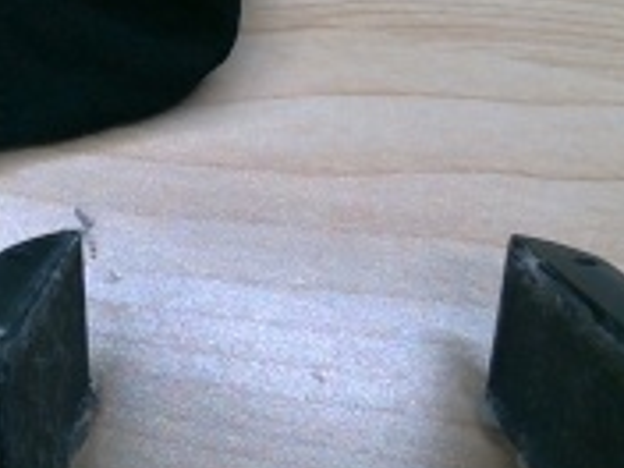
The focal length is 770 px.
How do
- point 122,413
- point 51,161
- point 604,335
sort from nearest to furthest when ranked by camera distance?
point 604,335 < point 122,413 < point 51,161

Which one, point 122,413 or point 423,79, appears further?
point 423,79

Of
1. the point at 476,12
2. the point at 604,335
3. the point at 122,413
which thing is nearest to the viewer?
the point at 604,335

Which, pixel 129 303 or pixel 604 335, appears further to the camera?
pixel 129 303

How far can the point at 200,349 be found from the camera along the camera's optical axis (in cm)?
10.7

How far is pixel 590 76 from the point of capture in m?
0.142

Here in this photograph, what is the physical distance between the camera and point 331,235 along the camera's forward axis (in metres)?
0.119

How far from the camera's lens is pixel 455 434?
105mm

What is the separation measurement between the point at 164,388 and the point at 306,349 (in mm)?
21

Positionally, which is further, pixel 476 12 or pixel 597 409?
pixel 476 12

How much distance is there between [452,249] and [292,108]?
3.6 centimetres

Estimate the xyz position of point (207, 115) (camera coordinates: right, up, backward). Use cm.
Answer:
(-1.8, 2.0, -12.9)

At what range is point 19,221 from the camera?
0.377ft

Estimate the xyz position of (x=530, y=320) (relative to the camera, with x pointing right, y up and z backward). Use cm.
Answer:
(2.4, -1.0, -8.7)

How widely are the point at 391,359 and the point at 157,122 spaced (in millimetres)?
55

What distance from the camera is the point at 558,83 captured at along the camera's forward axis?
14.1 cm

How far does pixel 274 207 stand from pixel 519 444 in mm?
50

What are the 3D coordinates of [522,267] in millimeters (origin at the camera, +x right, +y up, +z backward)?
(24, -4, -90)

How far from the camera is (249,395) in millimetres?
104

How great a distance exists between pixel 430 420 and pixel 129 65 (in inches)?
2.92

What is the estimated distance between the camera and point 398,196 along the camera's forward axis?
124 millimetres

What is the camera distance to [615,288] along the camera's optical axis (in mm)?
82
